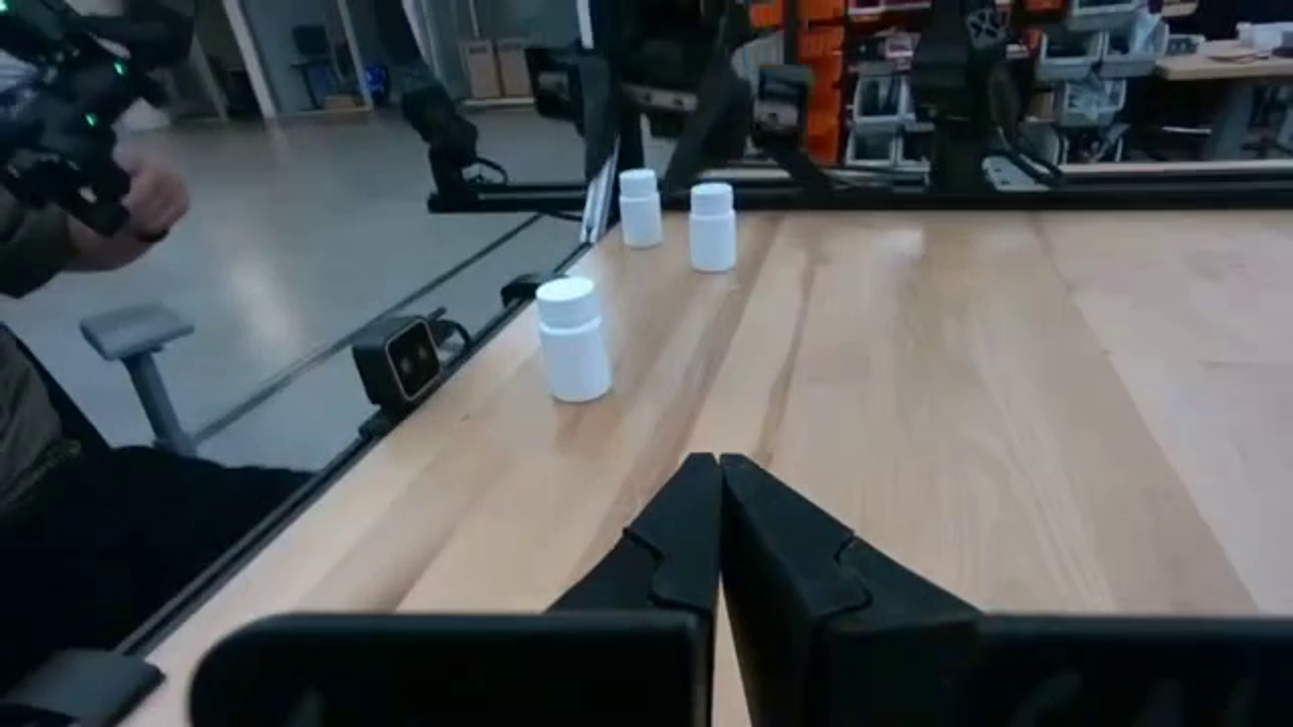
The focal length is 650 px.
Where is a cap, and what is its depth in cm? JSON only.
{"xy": [568, 295], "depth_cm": 38.9}
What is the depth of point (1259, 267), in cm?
49.4
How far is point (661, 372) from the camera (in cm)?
43.8
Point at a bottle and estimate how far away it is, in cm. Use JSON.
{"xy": [576, 360], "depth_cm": 40.2}
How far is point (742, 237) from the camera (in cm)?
66.3
